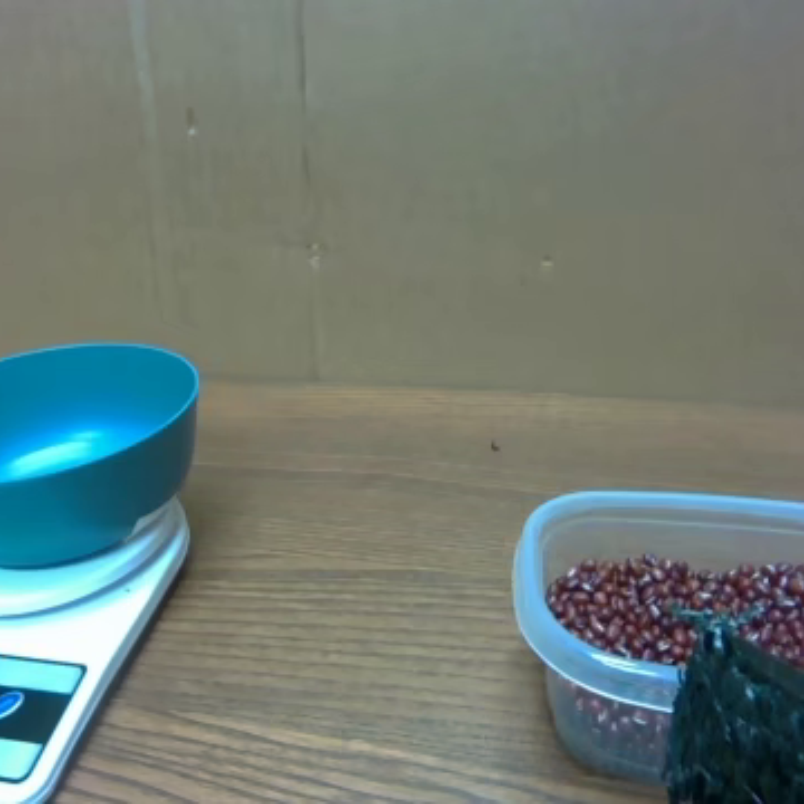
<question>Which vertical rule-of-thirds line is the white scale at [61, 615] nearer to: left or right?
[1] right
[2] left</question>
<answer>[2]</answer>
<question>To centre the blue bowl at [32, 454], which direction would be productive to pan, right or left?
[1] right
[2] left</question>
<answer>[2]</answer>
